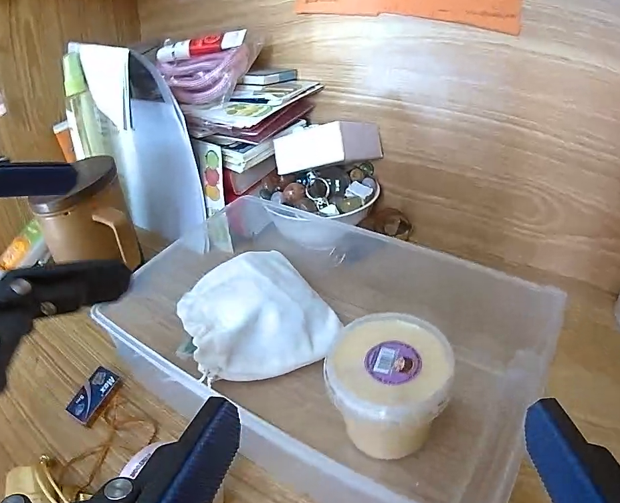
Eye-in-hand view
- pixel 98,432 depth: 10 inches
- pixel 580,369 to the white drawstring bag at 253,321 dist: 10 inches
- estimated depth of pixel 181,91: 14 inches
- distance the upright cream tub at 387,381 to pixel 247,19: 15 inches
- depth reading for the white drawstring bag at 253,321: 11 inches
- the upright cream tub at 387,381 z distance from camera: 8 inches
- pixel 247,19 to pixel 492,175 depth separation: 2 inches
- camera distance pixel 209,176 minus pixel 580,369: 5 inches
